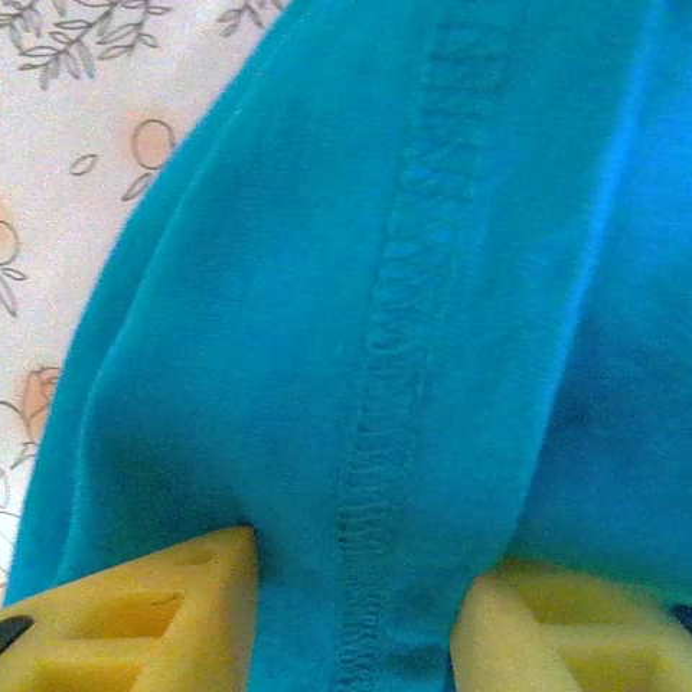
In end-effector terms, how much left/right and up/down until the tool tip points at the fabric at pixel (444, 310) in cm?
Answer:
right: 1.2, then up: 4.3
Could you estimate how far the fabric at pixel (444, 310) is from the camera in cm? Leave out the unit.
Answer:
7.5
